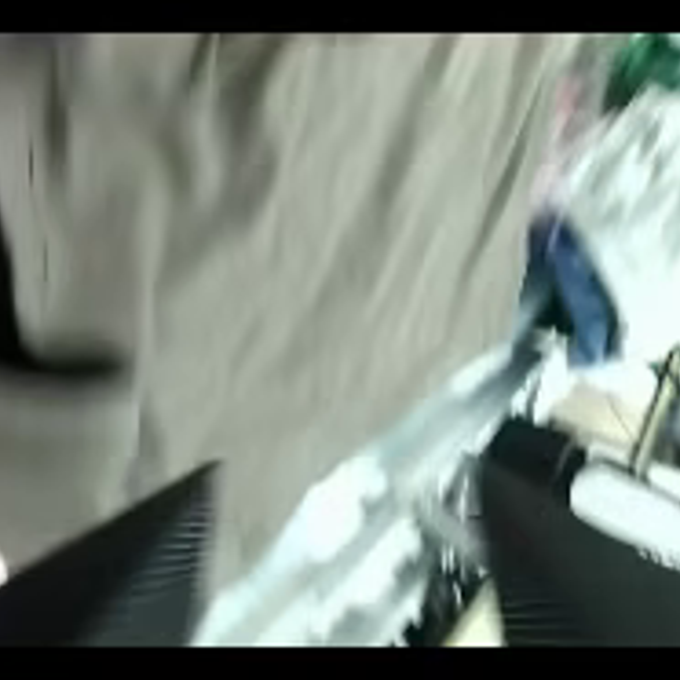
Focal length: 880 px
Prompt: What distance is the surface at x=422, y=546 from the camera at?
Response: That's 819 mm.

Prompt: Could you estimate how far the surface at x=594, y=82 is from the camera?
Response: 803 mm.

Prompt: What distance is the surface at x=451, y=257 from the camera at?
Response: 625 mm.

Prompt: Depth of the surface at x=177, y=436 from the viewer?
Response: Depth: 394 mm.

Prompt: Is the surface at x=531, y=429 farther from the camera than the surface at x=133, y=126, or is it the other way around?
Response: Looks like the surface at x=531, y=429.

